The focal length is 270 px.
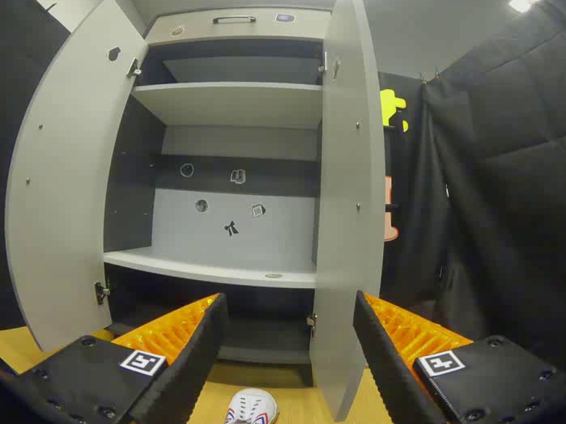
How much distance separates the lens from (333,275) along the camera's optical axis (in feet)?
1.078

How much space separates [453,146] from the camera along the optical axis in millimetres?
887

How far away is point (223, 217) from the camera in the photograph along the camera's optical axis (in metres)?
0.736

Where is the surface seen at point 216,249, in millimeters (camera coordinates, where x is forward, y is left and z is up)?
(732, 193, -127)

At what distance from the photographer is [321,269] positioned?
16.64 inches

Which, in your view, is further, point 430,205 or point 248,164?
point 430,205

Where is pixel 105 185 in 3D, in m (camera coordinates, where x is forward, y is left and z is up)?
(0.458, 0.381, 0.053)

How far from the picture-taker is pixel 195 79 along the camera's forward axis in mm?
679

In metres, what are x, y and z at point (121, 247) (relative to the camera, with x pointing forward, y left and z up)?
(0.542, 0.393, -0.107)

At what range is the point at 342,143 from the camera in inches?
12.60

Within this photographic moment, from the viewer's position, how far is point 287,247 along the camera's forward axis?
29.30 inches

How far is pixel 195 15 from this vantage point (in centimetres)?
48.3

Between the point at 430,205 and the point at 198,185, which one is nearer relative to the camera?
the point at 198,185

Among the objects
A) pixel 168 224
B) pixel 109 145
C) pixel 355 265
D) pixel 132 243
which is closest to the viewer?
pixel 355 265

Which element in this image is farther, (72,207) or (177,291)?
(177,291)

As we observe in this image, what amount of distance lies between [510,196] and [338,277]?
75.1 cm

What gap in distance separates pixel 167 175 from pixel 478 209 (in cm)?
108.6

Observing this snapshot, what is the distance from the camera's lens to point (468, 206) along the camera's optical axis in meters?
0.816

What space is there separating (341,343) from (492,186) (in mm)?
836

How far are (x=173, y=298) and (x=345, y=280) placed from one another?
0.591 meters

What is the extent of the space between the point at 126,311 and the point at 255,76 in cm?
81.4

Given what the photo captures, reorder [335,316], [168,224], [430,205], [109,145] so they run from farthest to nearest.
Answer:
[430,205], [168,224], [109,145], [335,316]

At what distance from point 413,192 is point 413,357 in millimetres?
1100
